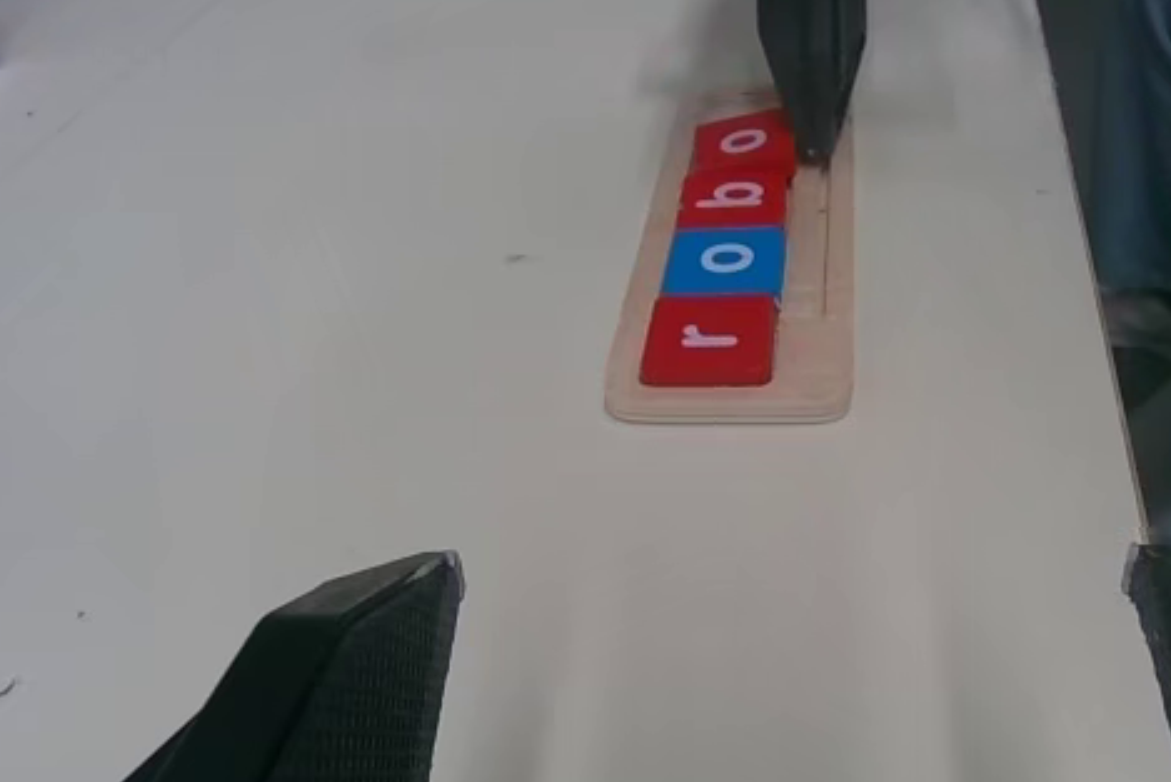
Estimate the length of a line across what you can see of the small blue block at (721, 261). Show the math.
True size ≈ 3.1 cm
Edges: (667, 261), (785, 261)
Size in pixels = 785 - 667 = 118 px
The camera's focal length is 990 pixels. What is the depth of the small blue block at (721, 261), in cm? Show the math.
Distance = focal length × true size / size in pixels = 990 × 3.1 / 118 = 26.0 cm
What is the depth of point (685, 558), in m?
0.195
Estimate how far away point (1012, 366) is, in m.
0.222
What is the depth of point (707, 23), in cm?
35.7
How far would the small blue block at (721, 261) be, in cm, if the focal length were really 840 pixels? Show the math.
Distance = focal length × true size / size in pixels = 840 × 3.1 / 118 = 22.1 cm
